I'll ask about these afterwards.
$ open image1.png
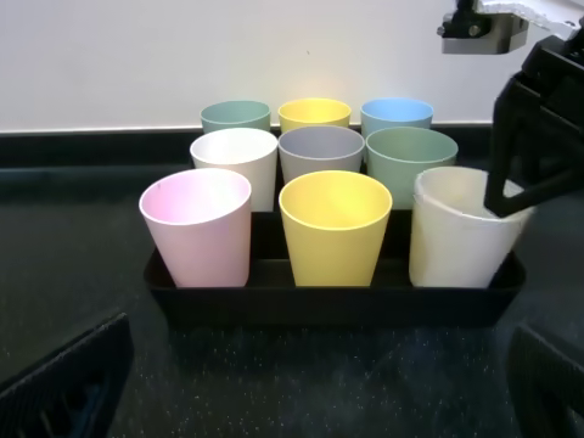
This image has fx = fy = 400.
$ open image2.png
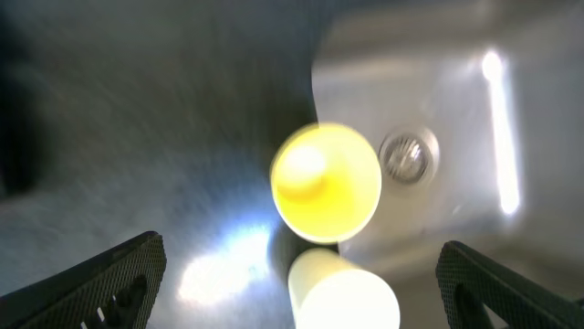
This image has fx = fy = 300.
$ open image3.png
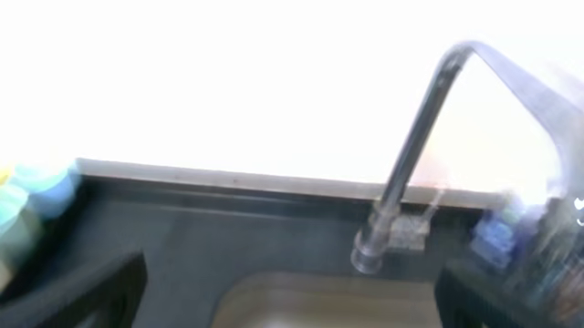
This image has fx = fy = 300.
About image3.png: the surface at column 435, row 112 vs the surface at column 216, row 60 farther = The surface at column 216, row 60
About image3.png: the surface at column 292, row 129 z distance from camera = 44.9 centimetres
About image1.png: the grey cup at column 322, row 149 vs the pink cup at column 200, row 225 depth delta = 13.0 centimetres
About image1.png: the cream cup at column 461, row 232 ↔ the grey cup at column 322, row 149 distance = 17.0 centimetres
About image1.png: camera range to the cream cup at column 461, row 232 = 23.8 centimetres
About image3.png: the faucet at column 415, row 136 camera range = 34.1 centimetres
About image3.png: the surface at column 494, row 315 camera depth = 7.0 centimetres
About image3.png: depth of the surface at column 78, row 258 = 43.7 centimetres
